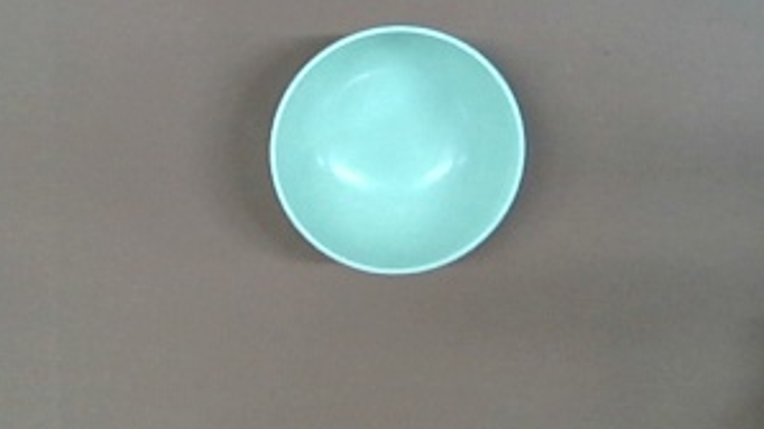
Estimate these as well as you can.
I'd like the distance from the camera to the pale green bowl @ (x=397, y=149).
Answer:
22.6 inches.
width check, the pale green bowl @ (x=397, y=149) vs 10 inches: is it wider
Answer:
no
